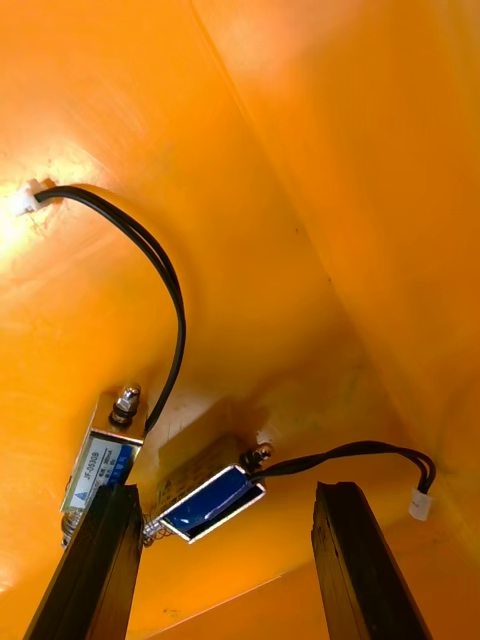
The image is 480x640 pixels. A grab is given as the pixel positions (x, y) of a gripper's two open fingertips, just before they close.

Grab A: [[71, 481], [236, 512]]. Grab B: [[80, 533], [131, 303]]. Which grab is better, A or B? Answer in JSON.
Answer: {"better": "B", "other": "blocked"}

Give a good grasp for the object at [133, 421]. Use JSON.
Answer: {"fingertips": [[40, 407], [215, 420]]}

